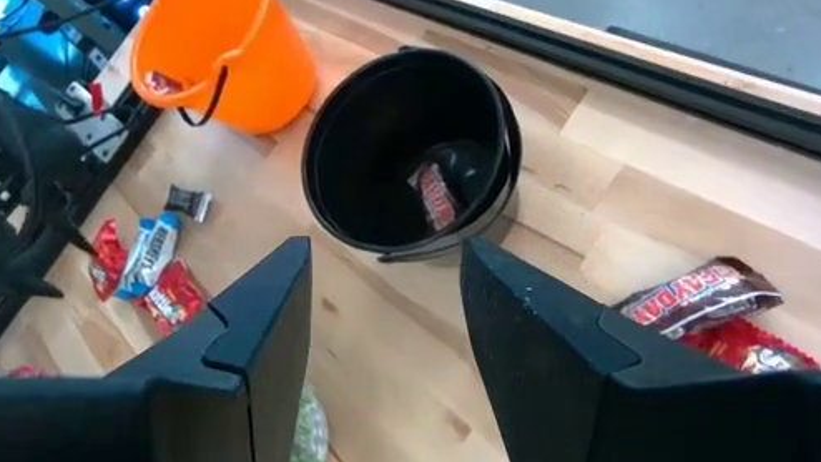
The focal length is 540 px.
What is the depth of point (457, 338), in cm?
40.5
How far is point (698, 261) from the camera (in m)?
0.347
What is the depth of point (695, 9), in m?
1.255
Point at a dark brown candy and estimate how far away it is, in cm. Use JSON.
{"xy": [720, 293], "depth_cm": 31.5}
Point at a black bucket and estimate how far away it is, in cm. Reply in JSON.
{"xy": [416, 115], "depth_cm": 43.4}
